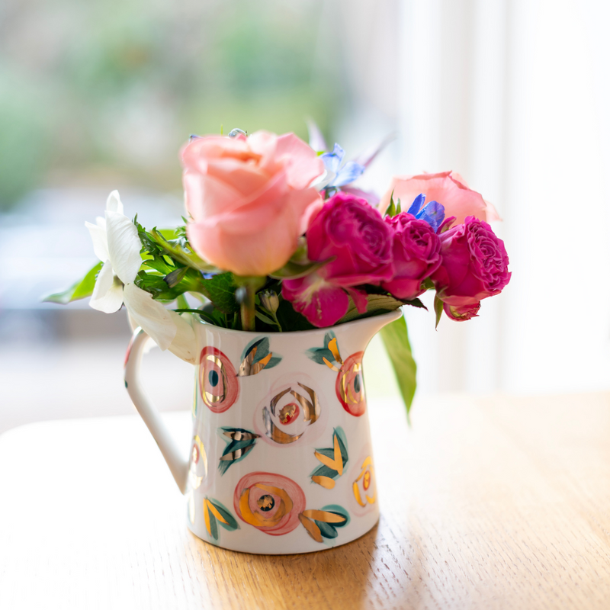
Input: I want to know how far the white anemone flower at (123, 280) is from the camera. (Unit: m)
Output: It's about 0.445 metres away.
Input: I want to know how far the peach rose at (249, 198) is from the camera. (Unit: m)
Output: It's about 0.396 metres away.
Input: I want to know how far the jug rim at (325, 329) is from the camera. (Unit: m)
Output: It's about 0.463 metres away.
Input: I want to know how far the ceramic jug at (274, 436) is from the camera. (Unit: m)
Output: It's about 0.463 metres away.
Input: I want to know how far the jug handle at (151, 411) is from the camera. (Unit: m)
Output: It's about 0.507 metres away.
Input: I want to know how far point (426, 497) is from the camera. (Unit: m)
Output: It's about 0.552 metres away.
